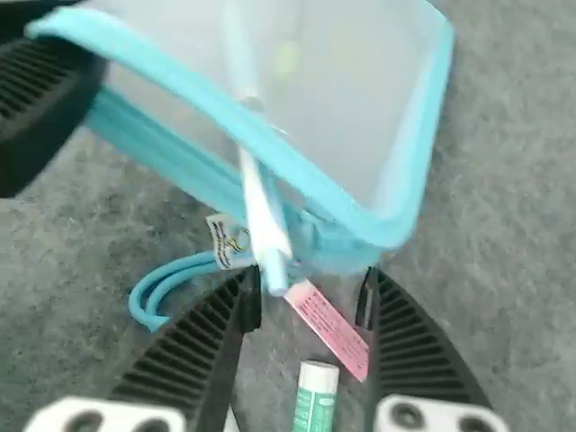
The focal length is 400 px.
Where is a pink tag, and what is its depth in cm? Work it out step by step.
Pixel: (328, 328)
Edge pixels: (321, 339), (344, 318)
Size in pixels = sqrt((344 - 321)^2 + (339 - 318)^2) = 31 px
True size ≈ 1.7 cm
Depth = focal length * true size / size in pixels = 400 * 1.7 / 31 = 21.9 cm
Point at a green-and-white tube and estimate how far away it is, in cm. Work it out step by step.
Pixel: (310, 396)
Edge pixels: (297, 395), (336, 400)
Size in pixels = sqrt((336 - 297)^2 + (400 - 395)^2) = 39 px
True size ≈ 2.0 cm
Depth = focal length * true size / size in pixels = 400 * 2.0 / 39 = 20.5 cm
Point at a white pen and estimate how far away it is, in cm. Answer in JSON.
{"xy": [262, 217], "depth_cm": 12.5}
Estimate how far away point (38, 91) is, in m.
0.10
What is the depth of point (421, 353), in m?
0.09
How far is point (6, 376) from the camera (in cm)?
20.5
